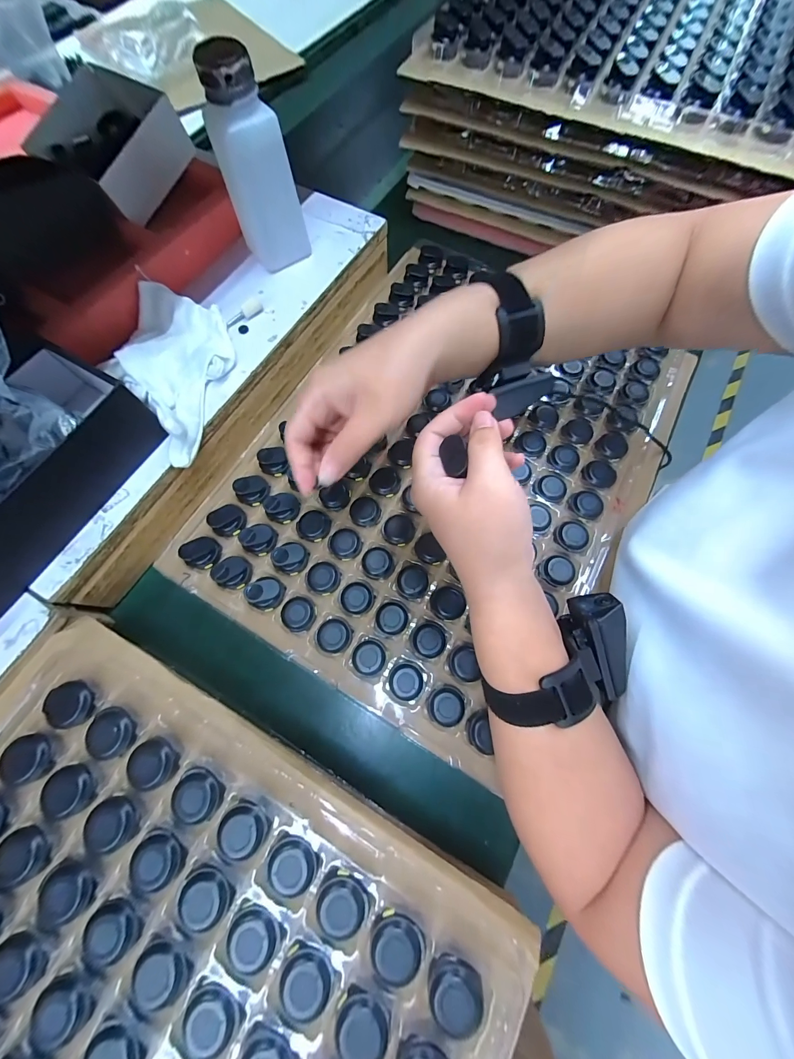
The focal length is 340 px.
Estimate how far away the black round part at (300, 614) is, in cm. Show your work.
Edge pixels: (298, 596), (298, 632)
True size: about 3.2 cm
Size in the image = 632 - 596 = 36 px
Distance = focal length * true size / size in the image = 340 * 3.2 / 36 = 30.2 cm
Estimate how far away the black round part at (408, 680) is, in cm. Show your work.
Edge pixels: (405, 662), (405, 702)
True size: about 3.3 cm
Size in the image = 702 - 662 = 40 px
Distance = focal length * true size / size in the image = 340 * 3.3 / 40 = 28.1 cm
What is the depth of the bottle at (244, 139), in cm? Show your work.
Edge pixels: (210, 37), (289, 266)
True size: about 22.1 cm
Size in the image = sqrt((289 - 210)^2 + (266 - 37)^2) = 242 px
Distance = focal length * true size / size in the image = 340 * 22.1 / 242 = 31.0 cm
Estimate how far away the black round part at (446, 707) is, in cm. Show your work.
Edge pixels: (447, 686), (447, 727)
True size: about 3.3 cm
Size in the image = 727 - 686 = 41 px
Distance = focal length * true size / size in the image = 340 * 3.3 / 41 = 27.4 cm
